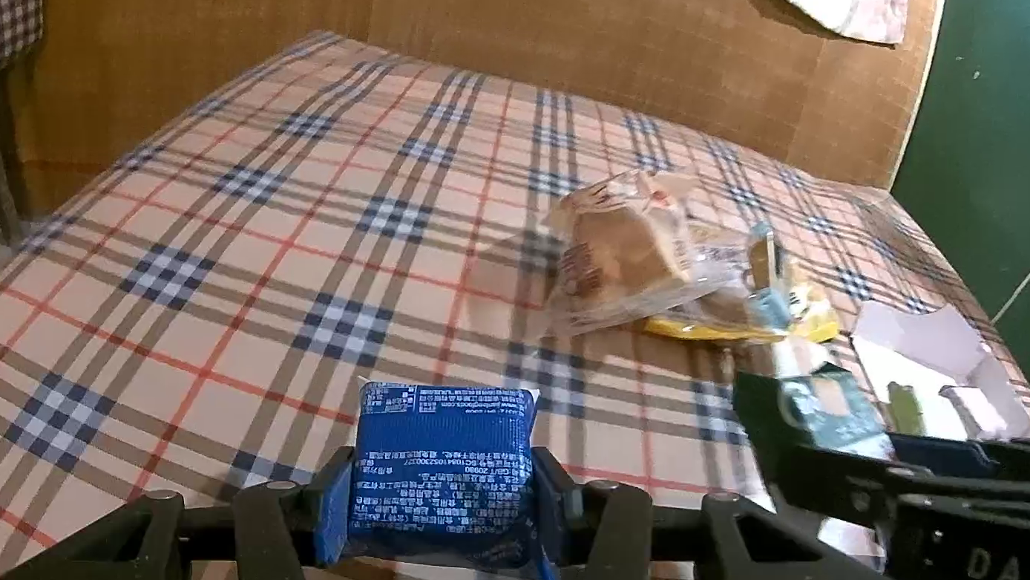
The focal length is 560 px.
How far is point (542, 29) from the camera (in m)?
0.712
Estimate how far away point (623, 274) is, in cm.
25.5
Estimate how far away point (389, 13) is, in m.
0.727
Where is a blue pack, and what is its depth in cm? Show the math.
Location: (442, 487)
Edge pixels: (436, 563), (456, 386)
Span in the image = √((456 − 436)² + (563 − 386)²) = 178 px
True span ≈ 4.5 cm
Distance from the camera = focal length × true span ÷ span in the image = 560 × 4.5 ÷ 178 = 14.2 cm
